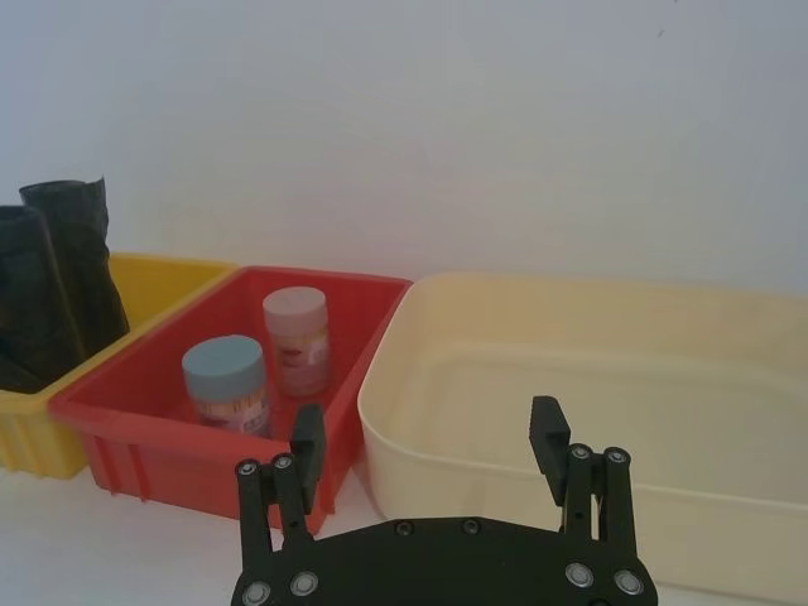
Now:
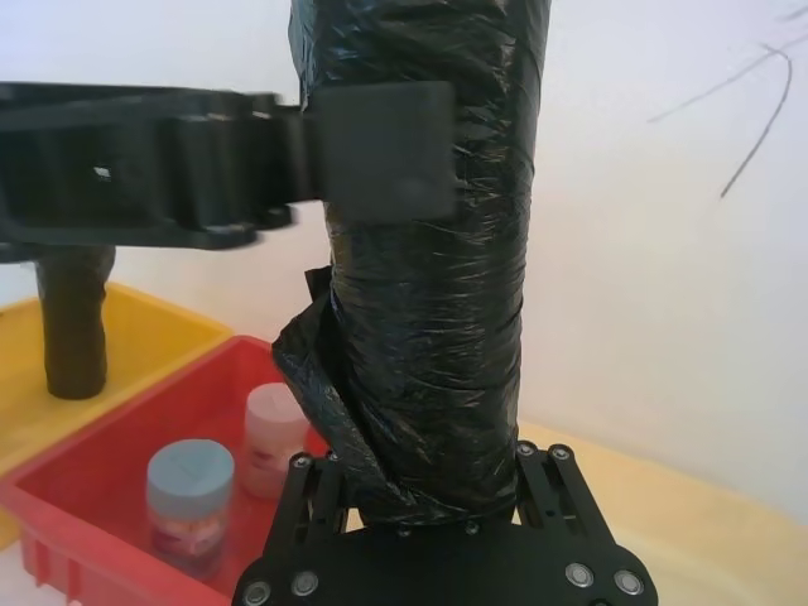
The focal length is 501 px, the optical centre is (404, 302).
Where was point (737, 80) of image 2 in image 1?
out of view
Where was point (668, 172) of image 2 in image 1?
out of view
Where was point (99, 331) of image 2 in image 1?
[111, 287]
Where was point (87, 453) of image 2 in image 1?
[126, 376]
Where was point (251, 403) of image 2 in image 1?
[268, 305]
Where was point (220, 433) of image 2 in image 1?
hidden
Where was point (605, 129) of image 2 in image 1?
out of view
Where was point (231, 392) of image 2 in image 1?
[251, 322]
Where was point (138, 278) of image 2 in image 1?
[138, 250]
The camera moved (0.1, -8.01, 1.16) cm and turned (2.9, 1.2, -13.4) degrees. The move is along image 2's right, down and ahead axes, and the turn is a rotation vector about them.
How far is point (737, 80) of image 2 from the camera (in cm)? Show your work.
In image 1: out of view, so can't triangulate
Estimated depth ≈ 38.4 cm
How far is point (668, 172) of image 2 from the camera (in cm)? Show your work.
In image 1: out of view, so can't triangulate
Estimated depth ≈ 41.5 cm
